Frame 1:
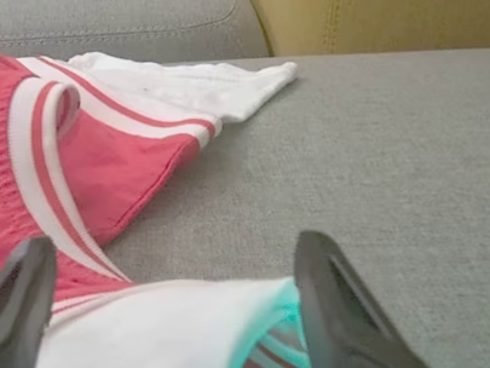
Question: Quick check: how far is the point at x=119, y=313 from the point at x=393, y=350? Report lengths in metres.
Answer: Around 0.067 m.

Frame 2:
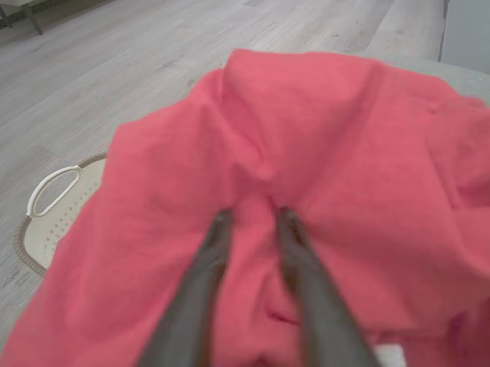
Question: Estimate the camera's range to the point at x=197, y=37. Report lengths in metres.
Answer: Around 1.155 m.

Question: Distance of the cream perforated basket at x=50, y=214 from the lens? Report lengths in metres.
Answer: Around 0.447 m.

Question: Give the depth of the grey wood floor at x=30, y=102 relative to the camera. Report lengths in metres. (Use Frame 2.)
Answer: Around 0.906 m.

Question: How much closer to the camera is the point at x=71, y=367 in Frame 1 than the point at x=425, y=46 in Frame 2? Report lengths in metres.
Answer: 0.908 m.

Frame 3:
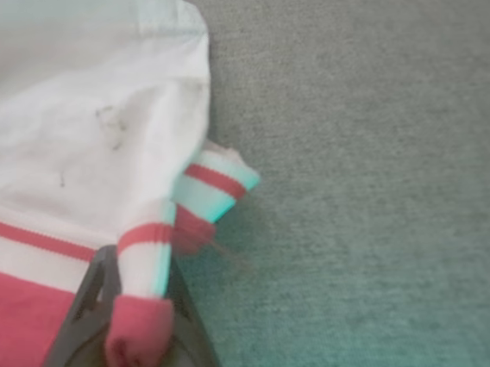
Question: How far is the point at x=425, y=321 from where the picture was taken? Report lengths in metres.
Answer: Around 0.093 m.

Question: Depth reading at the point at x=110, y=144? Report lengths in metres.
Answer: Around 0.108 m.

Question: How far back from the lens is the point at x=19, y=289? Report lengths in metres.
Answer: Around 0.085 m.

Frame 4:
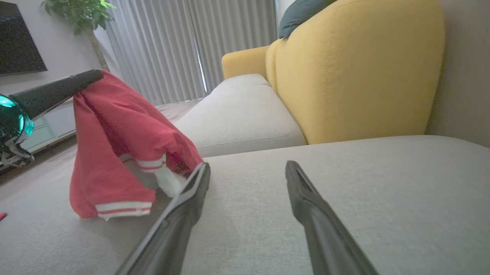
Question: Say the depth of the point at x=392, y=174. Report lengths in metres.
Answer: Around 0.275 m.

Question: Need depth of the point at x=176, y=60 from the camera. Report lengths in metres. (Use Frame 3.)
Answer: Around 0.142 m.

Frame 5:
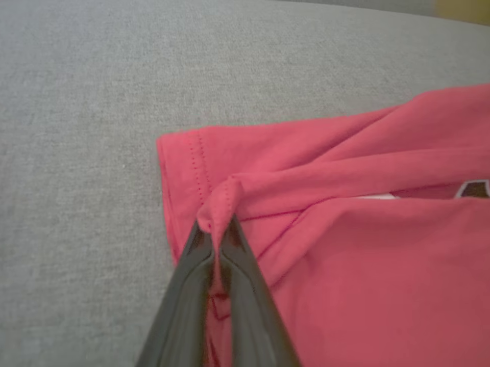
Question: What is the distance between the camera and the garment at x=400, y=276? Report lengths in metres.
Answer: Around 0.102 m.

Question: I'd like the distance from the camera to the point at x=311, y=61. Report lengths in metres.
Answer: Around 0.182 m.

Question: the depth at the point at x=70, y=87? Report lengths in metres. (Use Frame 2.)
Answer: Around 0.948 m.

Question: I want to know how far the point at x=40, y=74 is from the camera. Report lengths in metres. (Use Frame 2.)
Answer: Around 1.026 m.

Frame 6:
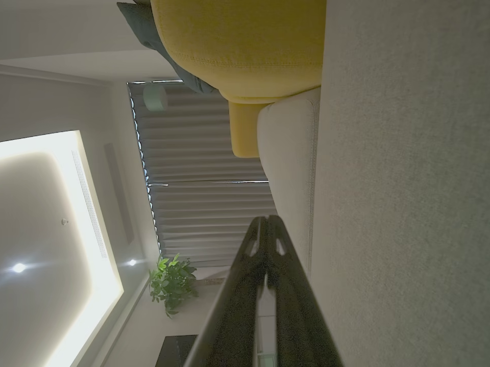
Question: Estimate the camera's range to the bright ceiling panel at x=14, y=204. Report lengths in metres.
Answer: Around 2.317 m.

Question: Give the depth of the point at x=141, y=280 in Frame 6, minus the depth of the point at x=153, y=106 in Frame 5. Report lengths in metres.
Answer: 4.186 m.

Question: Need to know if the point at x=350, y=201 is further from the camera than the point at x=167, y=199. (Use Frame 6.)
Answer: No.

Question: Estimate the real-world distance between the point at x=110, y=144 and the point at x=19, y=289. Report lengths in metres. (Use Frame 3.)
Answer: Around 0.044 m.

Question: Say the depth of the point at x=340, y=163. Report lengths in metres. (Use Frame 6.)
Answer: Around 0.281 m.

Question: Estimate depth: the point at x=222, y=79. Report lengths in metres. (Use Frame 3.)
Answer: Around 0.149 m.

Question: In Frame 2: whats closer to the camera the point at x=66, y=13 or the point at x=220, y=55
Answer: The point at x=220, y=55.

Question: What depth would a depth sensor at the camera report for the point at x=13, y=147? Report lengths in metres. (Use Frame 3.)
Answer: Around 0.108 m.

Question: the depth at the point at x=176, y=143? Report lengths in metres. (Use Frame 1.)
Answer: Around 0.230 m.

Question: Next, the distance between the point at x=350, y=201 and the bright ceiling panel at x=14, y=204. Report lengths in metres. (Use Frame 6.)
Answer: Around 2.986 m.

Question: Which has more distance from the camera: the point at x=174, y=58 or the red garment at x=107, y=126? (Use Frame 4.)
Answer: The point at x=174, y=58.

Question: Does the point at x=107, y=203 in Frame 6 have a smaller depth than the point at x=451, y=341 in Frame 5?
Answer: No.

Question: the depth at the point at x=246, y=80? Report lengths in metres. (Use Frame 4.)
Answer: Around 1.912 m.

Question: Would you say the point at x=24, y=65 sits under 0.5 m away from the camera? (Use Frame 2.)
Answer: No.

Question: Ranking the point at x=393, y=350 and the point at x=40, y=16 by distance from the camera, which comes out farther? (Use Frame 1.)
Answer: The point at x=40, y=16.

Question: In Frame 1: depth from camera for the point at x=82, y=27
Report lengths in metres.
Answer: Around 0.522 m.

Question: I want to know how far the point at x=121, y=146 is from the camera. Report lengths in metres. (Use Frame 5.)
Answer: Around 0.117 m.

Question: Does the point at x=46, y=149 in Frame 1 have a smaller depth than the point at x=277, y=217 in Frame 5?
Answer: No.

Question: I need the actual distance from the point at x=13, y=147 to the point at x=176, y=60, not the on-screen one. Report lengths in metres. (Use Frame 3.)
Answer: Around 0.061 m.

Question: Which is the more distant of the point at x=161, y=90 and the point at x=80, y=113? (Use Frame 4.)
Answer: The point at x=161, y=90.

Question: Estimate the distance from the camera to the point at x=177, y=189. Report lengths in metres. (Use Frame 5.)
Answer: Around 0.103 m.

